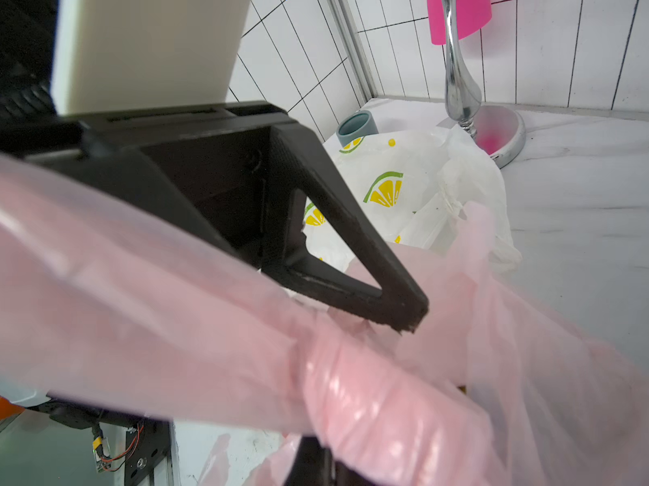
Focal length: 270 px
What's the range from the camera to pixel x=622, y=169? Tell me briefly. Answer: 31.6 centimetres.
Which is the more faraway one, pixel x=178, y=445 or pixel x=215, y=135? Answer in a sentence. Answer: Pixel x=178, y=445, it's more distant.
What is the distance between the camera and pixel x=301, y=74? Tell me briefly. Answer: Roughly 67.4 centimetres from the viewpoint.
Of the two, pixel x=381, y=79 and pixel x=59, y=412, which is closest to the camera? Tell me briefly. Answer: Pixel x=59, y=412, I think.
In this photo, does pixel x=318, y=43 lie less than 100 centimetres from the point the shot was taken from? Answer: Yes
So how far is pixel x=215, y=135 from pixel x=178, y=445? Tell me briefly. Answer: Straight line: 43.9 centimetres.
how far away is pixel x=301, y=74 from pixel x=622, y=169
Tell me briefly. Answer: About 62.7 centimetres apart.
Determine the distance from pixel x=318, y=43 to pixel x=59, y=412. Tell me briefly. Answer: 78.8 centimetres
